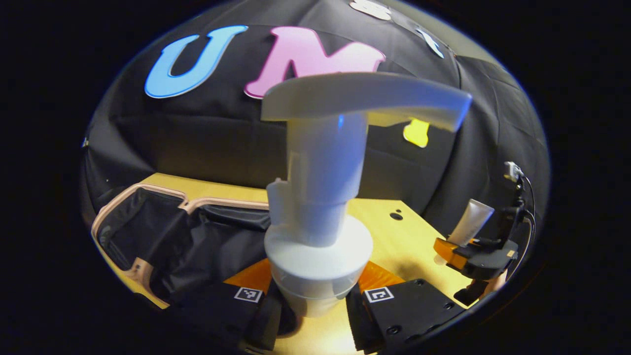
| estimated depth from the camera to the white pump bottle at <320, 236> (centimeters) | 6 |
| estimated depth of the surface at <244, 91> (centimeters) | 32 |
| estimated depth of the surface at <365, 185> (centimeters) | 59 |
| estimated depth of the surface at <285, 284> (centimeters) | 7 |
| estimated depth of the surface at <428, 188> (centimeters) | 68 |
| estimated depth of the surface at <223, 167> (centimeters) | 45 |
